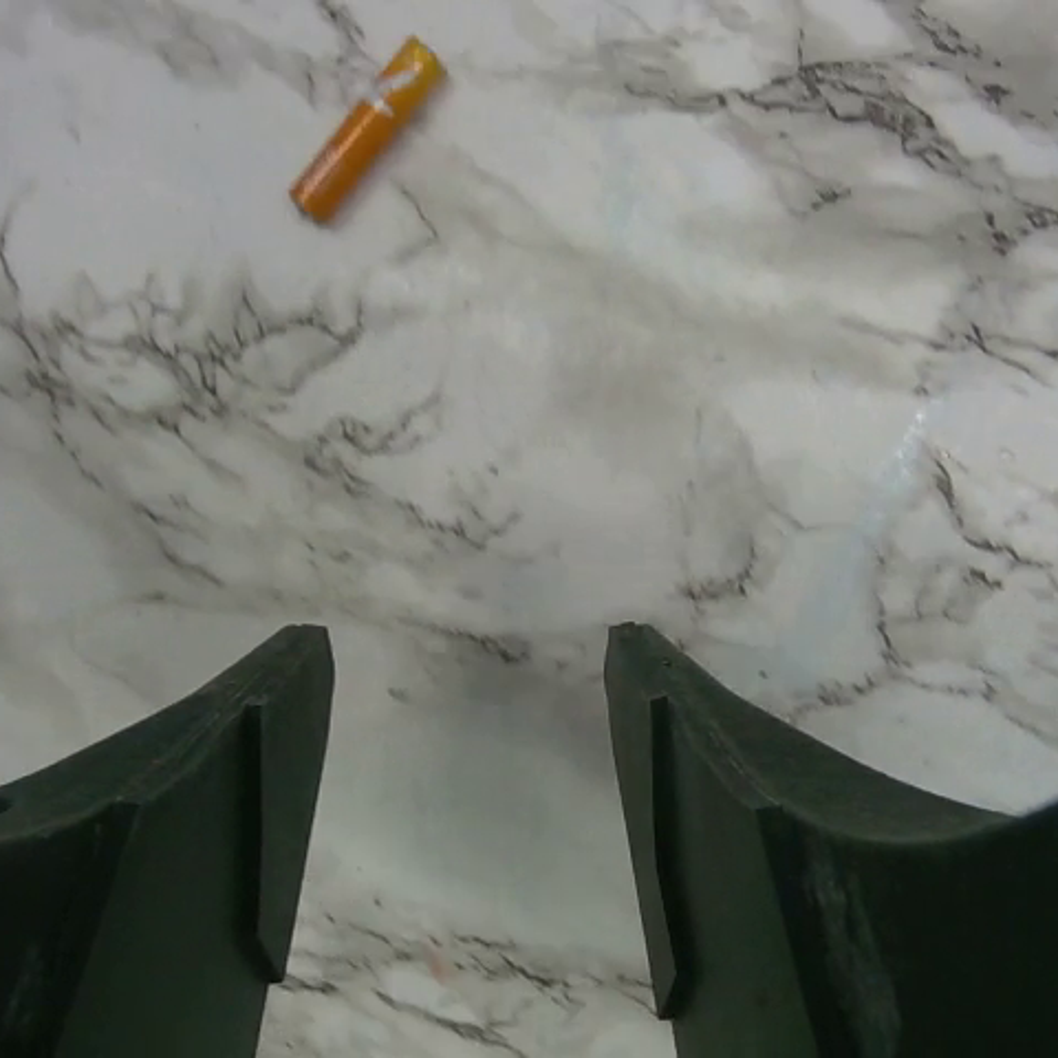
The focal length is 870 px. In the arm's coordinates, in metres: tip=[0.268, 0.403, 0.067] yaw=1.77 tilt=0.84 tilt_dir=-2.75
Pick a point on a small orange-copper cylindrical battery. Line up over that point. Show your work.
Small orange-copper cylindrical battery: pixel (413, 76)
Going straight down, the gripper lands at: (520, 609)
Gap right in the image ≈ -0.020 m
Gap up in the image ≈ 0.115 m
Image right, in the arm's axes = (cos(yaw), sin(yaw)) = (cos(1.77), sin(1.77)) = (-0.198, 0.980)
Image up, in the arm's axes = (-sin(yaw), cos(yaw)) = (-0.980, -0.198)
Move = gap right * image right + gap up * image up = -0.020 * (-0.198, 0.980) + 0.115 * (-0.980, -0.198) = (-0.109, -0.042) m
New position = tip + move = (0.268, 0.403) + (-0.109, -0.042) = (0.159, 0.361) m
Distance to move = sqrt((-0.109)^2 + (-0.042)^2) = 0.117 m
Lined up to begin with (within 0.02 m)? 0.117 >= 0.02, so no
